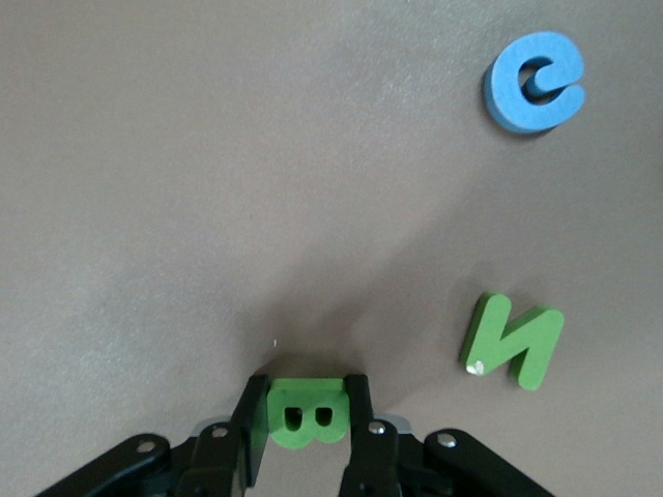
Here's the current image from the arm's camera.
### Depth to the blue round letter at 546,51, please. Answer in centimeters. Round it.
13 centimeters

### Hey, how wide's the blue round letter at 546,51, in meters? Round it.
0.03 meters

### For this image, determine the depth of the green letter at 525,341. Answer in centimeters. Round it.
15 centimeters

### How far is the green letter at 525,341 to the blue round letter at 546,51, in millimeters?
101 millimeters

